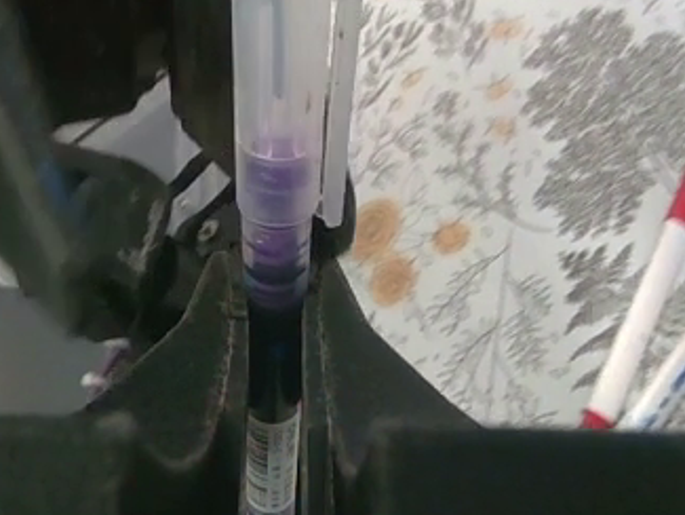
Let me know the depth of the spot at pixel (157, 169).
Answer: Roughly 666 millimeters.
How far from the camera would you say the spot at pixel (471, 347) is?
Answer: Estimated at 395 millimeters.
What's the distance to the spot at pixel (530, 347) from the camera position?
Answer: Roughly 377 millimeters.
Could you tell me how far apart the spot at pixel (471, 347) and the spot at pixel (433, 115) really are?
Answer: About 155 millimeters.
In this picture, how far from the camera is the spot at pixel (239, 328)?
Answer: Somewhere near 108 millimeters.
